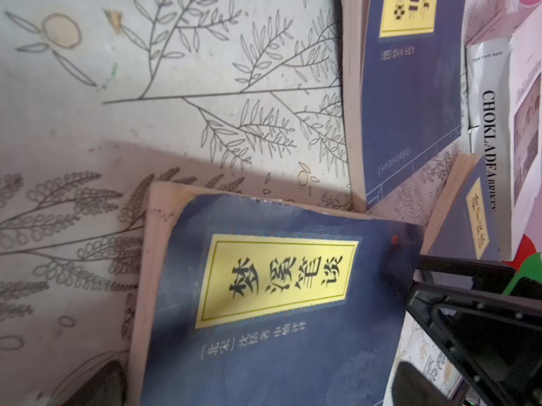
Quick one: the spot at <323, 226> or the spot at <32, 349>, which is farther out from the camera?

the spot at <323, 226>

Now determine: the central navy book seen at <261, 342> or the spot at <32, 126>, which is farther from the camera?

the central navy book seen at <261, 342>

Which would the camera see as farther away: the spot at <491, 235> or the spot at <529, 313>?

the spot at <491, 235>

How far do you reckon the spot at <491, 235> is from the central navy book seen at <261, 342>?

35.6cm

